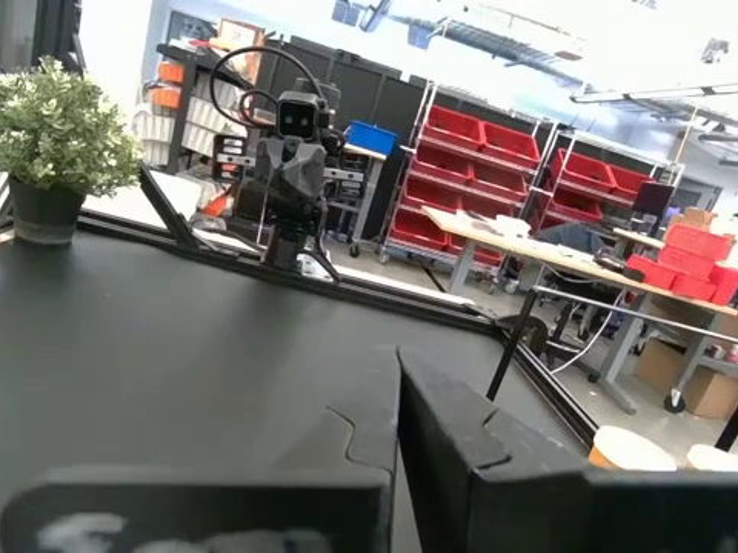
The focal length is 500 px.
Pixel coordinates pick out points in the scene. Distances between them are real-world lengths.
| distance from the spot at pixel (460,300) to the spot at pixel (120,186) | 0.57 m |
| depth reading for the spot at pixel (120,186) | 0.60 m |
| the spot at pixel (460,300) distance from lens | 0.89 m |
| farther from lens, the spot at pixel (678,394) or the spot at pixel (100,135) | the spot at pixel (678,394) |
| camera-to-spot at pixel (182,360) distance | 0.46 m |
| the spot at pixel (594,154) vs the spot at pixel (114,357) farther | the spot at pixel (594,154) |
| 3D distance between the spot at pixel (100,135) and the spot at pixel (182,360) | 0.30 m |
